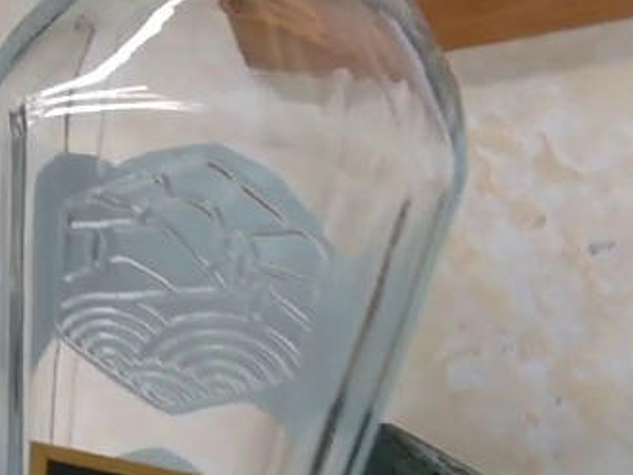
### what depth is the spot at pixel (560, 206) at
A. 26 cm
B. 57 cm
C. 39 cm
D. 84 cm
C. 39 cm

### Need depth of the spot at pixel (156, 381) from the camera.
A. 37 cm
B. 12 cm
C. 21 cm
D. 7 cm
B. 12 cm

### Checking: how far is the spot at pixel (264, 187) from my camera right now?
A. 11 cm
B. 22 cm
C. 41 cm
A. 11 cm

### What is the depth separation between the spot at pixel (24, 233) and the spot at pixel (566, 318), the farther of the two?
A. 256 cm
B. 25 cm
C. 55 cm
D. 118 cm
B. 25 cm

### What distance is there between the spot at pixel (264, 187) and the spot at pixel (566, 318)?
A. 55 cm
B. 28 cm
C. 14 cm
B. 28 cm

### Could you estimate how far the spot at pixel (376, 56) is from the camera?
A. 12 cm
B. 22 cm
A. 12 cm

